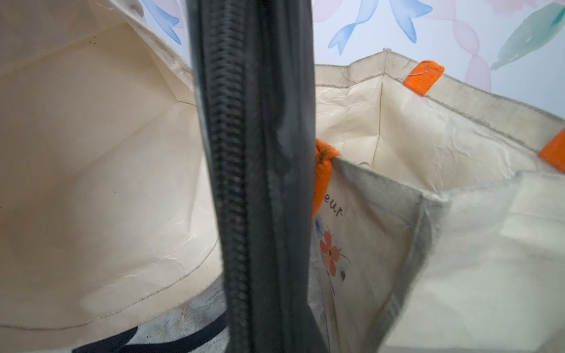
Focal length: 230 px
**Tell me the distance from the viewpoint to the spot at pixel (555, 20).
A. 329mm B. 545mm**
A

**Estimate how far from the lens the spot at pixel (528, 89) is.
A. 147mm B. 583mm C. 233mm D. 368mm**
D

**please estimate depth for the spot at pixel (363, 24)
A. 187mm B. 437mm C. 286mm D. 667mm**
B

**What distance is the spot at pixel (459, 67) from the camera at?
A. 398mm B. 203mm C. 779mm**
A

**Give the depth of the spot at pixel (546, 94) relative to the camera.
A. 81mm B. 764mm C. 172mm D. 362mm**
D

